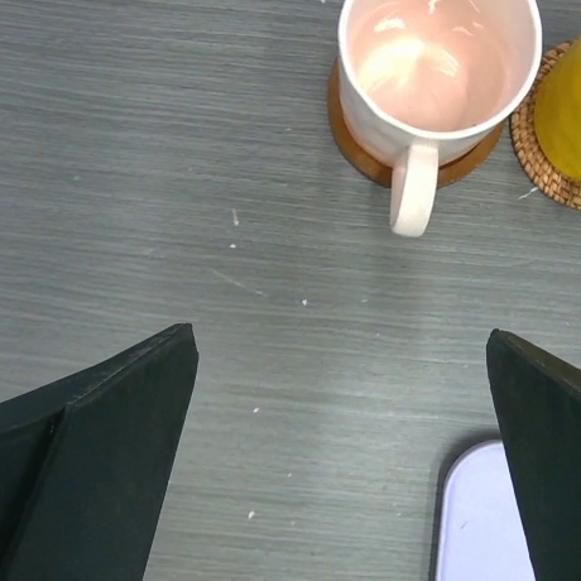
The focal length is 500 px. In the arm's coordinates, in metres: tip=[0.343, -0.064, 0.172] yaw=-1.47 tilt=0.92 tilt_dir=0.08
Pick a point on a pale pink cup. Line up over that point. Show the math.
Pale pink cup: pixel (416, 152)
Where the gripper would land: (334, 317)
Gap right in the picture ≈ 0.035 m
Gap up in the picture ≈ 0.076 m
Picture right, in the arm's axes = (cos(yaw), sin(yaw)) = (cos(-1.47), sin(-1.47)) = (0.101, -0.995)
Picture up, in the arm's axes = (-sin(yaw), cos(yaw)) = (0.995, 0.101)
Move = gap right × picture right + gap up × picture up = 0.035 × (0.101, -0.995) + 0.076 × (0.995, 0.101) = (0.079, -0.027) m
Target = tip + move = (0.343, -0.064) + (0.079, -0.027) = (0.422, -0.091) m
Distance to move = √(0.079² + (-0.027)²) = 0.083 m
Already lined up (within 0.02 m)? 0.083 ≥ 0.02, so no
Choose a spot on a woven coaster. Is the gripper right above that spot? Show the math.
Woven coaster: pixel (556, 186)
Where the gripper would land: (334, 317)
Gap right in the picture ≈ 0.135 m
Gap up in the picture ≈ 0.082 m
Picture right, in the arm's axes = (cos(yaw), sin(yaw)) = (cos(-1.47), sin(-1.47)) = (0.101, -0.995)
Picture up, in the arm's axes = (-sin(yaw), cos(yaw)) = (0.995, 0.101)
Move = gap right × picture right + gap up × picture up = 0.135 × (0.101, -0.995) + 0.082 × (0.995, 0.101) = (0.095, -0.126) m
Target = tip + move = (0.343, -0.064) + (0.095, -0.126) = (0.438, -0.190) m
Distance to move = √(0.095² + (-0.126)²) = 0.158 m
Lined up (within 0.02 m)? 0.158 ≥ 0.02, so no
